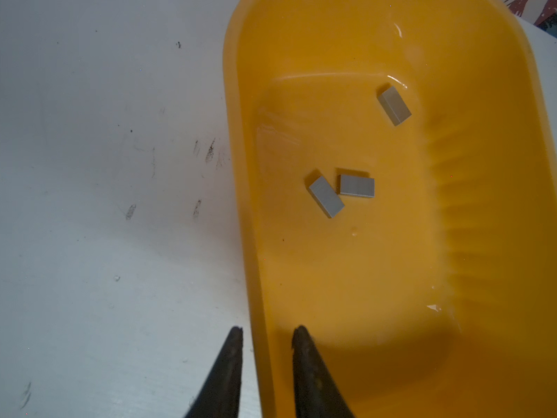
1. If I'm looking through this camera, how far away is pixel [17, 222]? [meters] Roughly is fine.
Close to 0.13 meters.
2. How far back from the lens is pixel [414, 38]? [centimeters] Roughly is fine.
Estimated at 15 centimeters.
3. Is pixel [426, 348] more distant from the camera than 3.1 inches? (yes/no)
yes
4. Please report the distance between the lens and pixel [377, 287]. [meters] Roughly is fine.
The camera is 0.17 meters from pixel [377, 287].
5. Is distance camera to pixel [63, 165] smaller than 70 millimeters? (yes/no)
no
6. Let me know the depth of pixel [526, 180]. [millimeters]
Somewhere near 135 millimeters.
